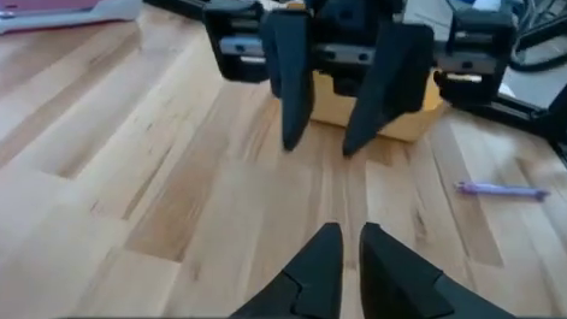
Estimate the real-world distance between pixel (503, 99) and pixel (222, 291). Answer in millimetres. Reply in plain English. The actual distance between pixel (503, 99) and pixel (222, 291) is close to 564 millimetres.
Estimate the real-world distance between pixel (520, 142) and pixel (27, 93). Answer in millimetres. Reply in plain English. The actual distance between pixel (520, 142) and pixel (27, 93) is close to 599 millimetres.
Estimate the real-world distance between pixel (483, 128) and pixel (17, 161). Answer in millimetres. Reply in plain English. The actual distance between pixel (483, 128) and pixel (17, 161) is close to 545 millimetres.
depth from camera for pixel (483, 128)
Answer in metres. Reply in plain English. Pixel (483, 128) lies at roughly 0.547 metres from the camera.
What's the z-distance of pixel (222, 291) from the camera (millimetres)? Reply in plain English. Pixel (222, 291) appears at a camera distance of 247 millimetres.
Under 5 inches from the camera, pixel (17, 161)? No
